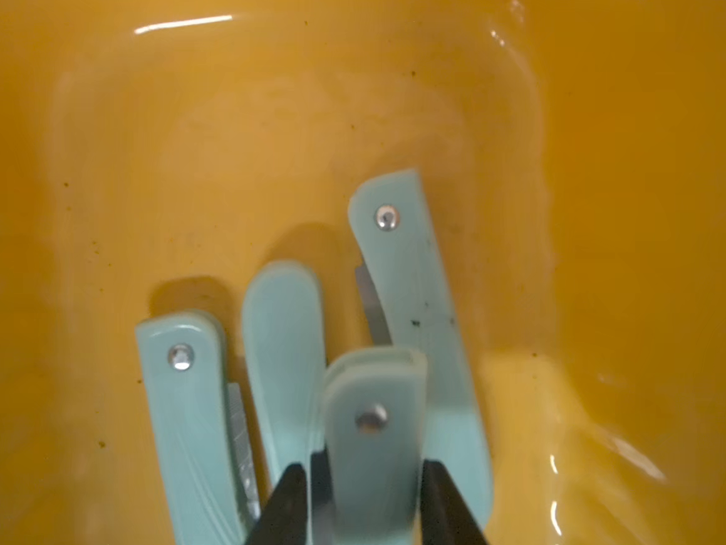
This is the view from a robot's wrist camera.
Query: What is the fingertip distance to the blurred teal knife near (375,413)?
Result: approx. 0.025 m
